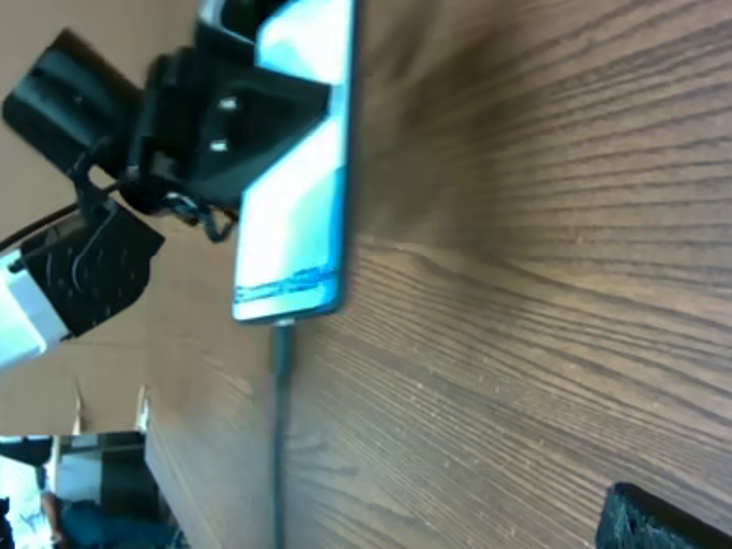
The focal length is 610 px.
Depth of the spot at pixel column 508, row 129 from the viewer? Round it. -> About 32 cm.
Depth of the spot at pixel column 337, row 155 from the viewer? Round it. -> About 22 cm.
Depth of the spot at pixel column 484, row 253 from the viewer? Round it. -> About 33 cm.
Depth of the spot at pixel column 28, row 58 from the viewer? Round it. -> About 83 cm.
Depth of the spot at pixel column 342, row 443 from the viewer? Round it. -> About 44 cm.
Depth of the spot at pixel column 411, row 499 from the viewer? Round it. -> About 37 cm.
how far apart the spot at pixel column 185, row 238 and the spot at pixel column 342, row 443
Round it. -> About 46 cm.
